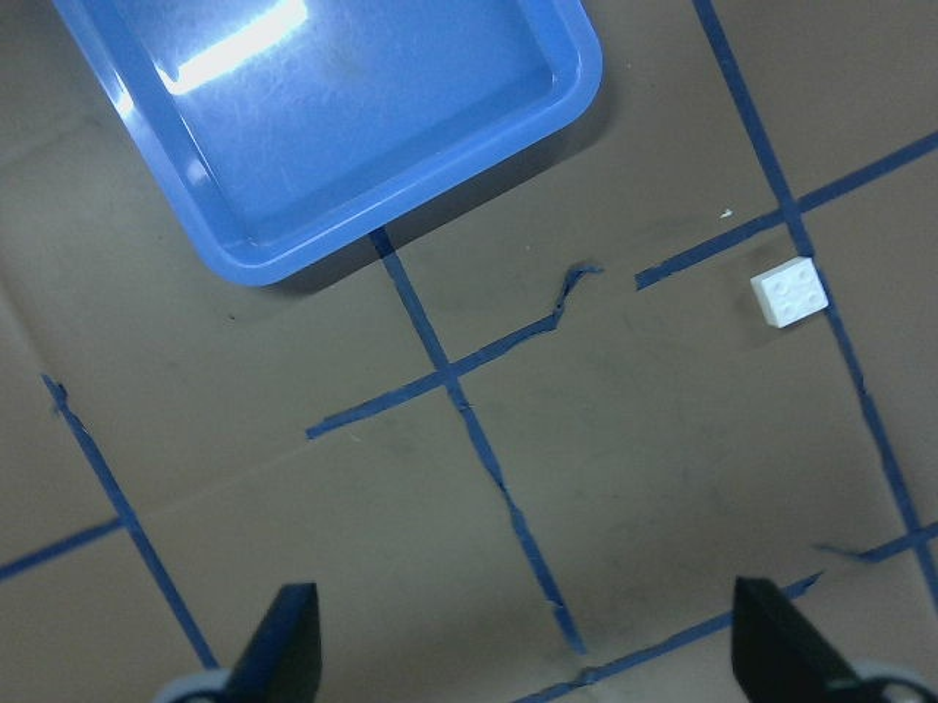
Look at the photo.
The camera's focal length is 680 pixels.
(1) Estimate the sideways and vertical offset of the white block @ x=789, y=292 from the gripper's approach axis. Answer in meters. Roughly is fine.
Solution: 0.18 meters to the right and 0.07 meters up
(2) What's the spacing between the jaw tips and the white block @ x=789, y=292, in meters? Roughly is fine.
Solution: 0.32 meters
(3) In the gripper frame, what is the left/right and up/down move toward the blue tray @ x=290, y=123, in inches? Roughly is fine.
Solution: 5 inches to the left and 7 inches up
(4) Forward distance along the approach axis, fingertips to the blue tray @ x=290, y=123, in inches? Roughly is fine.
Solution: 11 inches
